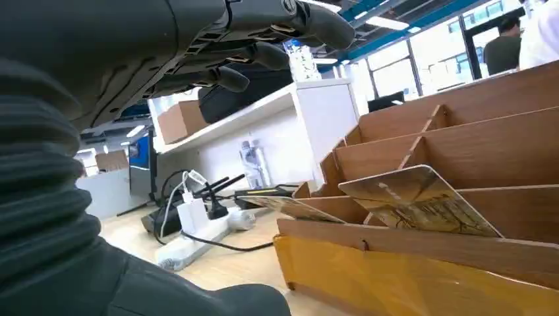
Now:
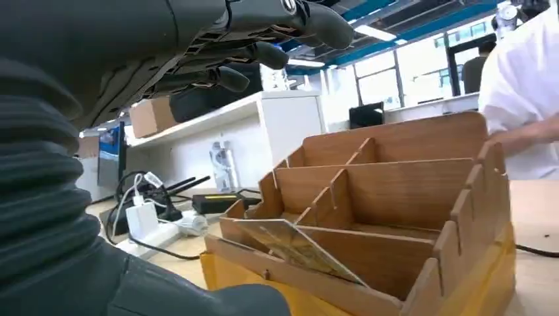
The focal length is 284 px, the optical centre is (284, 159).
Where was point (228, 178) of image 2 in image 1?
[260, 176]
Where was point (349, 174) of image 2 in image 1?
[427, 141]
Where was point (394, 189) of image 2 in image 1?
[485, 150]
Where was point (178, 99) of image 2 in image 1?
[209, 98]
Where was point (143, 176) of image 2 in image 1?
[188, 174]
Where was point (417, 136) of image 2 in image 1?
[499, 95]
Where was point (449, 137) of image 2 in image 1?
[541, 90]
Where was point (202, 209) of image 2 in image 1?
[246, 204]
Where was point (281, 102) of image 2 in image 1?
[316, 91]
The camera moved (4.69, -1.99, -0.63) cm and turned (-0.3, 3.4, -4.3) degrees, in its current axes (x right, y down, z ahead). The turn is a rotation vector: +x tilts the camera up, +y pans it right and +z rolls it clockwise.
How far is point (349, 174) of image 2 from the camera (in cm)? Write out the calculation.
Same point in image 1: (427, 141)
Lens distortion: small
With the camera's turn undone = (427, 141) rotated by (0.3, -3.4, 4.3) degrees = (407, 150)
Disparity in x = 407 - 349 = 58 px
Pixels from centre = 407 - 284 = 123 px
Depth = (focal length * move right - pixels from centre * move ahead) / disparity = (284 * 4.69 - 123 * (-0.63)) / 58 = (1331.96 - (-77.49)) / 58 = 1409.45 / 58 = 24.3 cm
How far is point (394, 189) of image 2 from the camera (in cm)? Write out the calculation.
Same point in image 1: (485, 150)
Lens distortion: small
With the camera's turn undone = (485, 150) rotated by (0.3, -3.4, 4.3) degrees = (461, 163)
Disparity in x = 461 - 394 = 67 px
Pixels from centre = 461 - 284 = 177 px
Depth = (focal length * move right - pixels from centre * move ahead) / disparity = (284 * 4.69 - 177 * (-0.63)) / 67 = (1331.96 - (-111.51)) / 67 = 1443.47 / 67 = 21.5 cm
